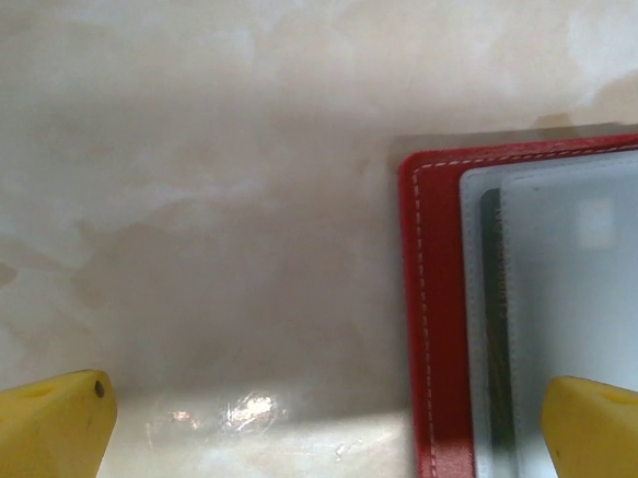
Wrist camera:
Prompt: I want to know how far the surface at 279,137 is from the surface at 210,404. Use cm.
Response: 6 cm

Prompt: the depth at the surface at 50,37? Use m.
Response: 0.09 m

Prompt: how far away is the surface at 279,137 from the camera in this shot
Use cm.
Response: 9 cm

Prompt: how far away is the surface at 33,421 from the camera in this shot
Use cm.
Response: 7 cm

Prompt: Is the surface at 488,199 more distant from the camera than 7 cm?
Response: yes

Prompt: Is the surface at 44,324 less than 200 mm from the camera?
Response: yes

